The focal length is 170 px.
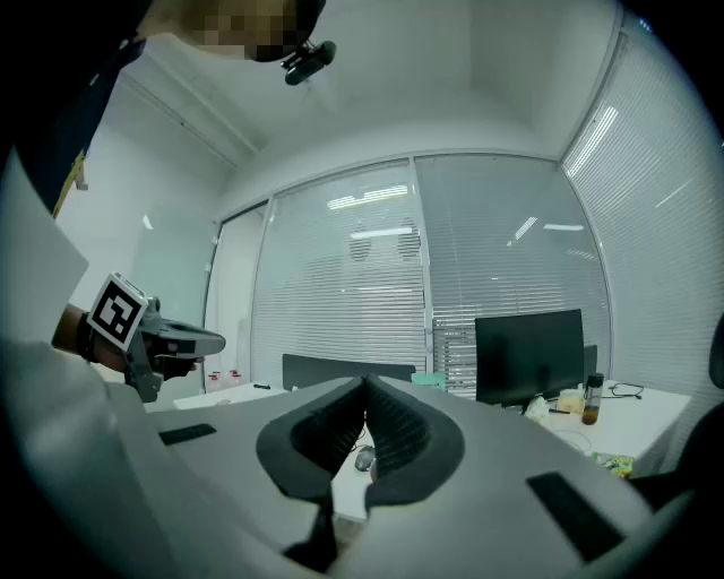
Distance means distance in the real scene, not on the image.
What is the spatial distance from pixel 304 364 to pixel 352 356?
0.989ft

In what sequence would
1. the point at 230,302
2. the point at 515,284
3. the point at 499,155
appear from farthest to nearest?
the point at 230,302, the point at 499,155, the point at 515,284

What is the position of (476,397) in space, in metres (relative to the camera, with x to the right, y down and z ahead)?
(0.484, 0.459, 0.582)

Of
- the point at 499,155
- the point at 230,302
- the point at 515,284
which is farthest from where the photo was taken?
the point at 230,302

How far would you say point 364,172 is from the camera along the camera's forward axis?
1209 millimetres

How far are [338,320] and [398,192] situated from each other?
949mm

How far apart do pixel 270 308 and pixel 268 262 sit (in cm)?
38.6

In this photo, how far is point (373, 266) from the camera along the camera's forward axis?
102.8cm

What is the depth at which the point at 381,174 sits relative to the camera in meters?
1.158

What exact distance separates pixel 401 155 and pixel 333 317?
129.0cm

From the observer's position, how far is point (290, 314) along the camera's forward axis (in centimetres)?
114.1

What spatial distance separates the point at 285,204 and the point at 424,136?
1.352 m

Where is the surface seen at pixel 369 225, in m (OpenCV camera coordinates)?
(0.038, -0.430, 1.093)

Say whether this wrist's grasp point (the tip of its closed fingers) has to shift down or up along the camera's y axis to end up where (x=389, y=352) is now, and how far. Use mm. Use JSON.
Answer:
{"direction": "down", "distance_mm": 288}

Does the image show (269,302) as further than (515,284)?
Yes

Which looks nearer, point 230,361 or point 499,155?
point 499,155

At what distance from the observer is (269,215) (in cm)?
141.9

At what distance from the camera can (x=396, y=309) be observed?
0.938 m

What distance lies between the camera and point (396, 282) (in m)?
0.968

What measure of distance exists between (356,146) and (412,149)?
19.95 inches

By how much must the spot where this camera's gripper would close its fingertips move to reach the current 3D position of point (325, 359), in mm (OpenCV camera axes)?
(-216, 346, 833)

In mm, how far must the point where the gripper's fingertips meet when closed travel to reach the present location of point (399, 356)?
857

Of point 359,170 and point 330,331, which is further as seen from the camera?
point 359,170

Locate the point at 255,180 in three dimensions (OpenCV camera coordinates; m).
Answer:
(-1.316, -1.336, 1.659)

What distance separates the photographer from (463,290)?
83.9 centimetres

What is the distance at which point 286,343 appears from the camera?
1.105 meters

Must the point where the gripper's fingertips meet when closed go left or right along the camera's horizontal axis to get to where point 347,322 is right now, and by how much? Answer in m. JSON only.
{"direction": "left", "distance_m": 0.087}
